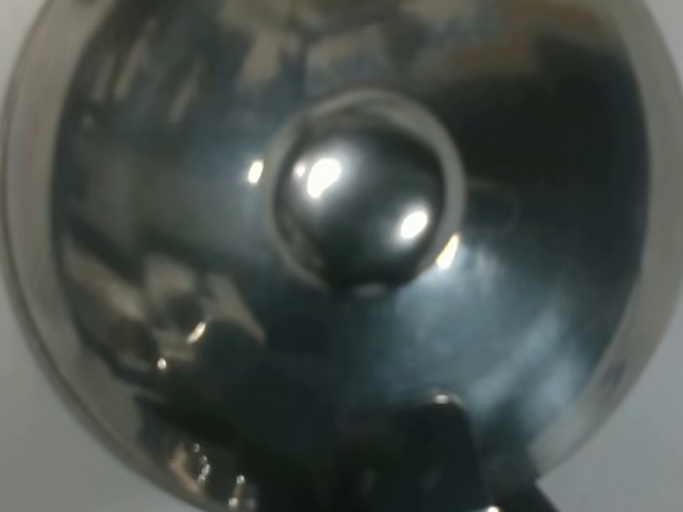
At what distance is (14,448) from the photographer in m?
0.232

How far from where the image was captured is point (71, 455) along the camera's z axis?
0.245 m

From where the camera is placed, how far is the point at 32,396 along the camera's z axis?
23.0 cm

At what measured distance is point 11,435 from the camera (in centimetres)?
23.0

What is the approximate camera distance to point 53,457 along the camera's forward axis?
0.242 metres

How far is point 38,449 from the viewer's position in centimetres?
23.7

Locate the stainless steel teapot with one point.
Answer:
(343, 217)

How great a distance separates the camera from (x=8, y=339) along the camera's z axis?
0.717ft
